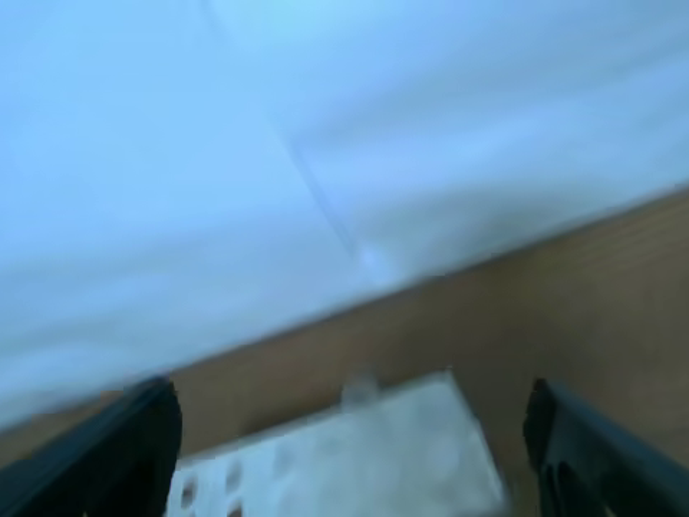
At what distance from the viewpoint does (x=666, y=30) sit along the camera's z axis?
10.96 inches

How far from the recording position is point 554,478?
84 mm

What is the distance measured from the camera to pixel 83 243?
13.75 inches

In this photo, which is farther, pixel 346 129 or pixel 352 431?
pixel 346 129

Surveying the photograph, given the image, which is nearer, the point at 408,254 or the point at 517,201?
the point at 517,201

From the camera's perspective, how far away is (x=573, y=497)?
7.8 cm

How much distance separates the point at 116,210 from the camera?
1.083ft

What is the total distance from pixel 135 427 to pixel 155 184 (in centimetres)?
26.5

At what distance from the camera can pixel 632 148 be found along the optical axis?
1.118 feet

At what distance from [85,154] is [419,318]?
0.889ft

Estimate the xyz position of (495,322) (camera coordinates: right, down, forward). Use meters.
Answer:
(0.118, 0.050, 0.363)

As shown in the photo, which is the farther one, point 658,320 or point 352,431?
point 658,320

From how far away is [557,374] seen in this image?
321 millimetres

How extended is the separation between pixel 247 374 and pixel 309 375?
64 mm

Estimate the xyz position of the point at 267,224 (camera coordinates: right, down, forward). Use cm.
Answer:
(-5.8, -2.5, 35.5)

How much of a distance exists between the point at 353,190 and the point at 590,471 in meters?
0.28

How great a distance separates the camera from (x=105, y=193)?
318 millimetres

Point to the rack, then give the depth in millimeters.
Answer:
(368, 453), 247 millimeters
